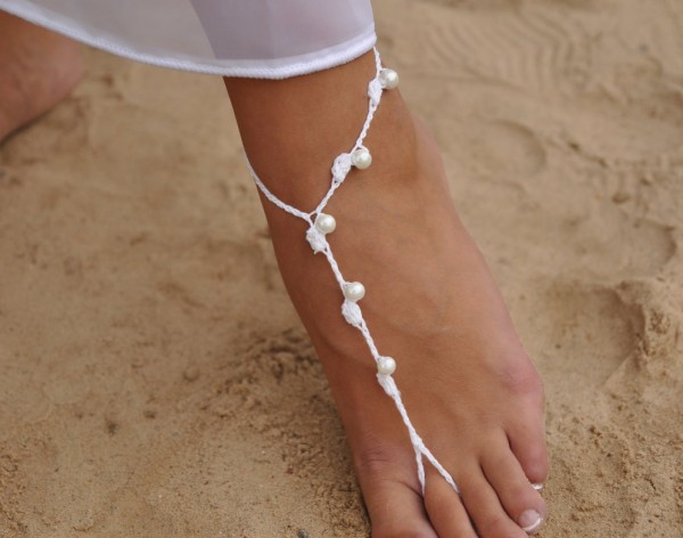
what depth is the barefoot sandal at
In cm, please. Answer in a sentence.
It's 52.0 cm away.
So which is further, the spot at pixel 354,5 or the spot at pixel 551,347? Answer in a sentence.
The spot at pixel 551,347 sits farther back.
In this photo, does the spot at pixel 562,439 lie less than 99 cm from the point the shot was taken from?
yes
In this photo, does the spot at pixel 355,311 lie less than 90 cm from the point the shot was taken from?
yes
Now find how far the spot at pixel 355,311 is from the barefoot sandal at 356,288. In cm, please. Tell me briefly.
1.0 cm or so.
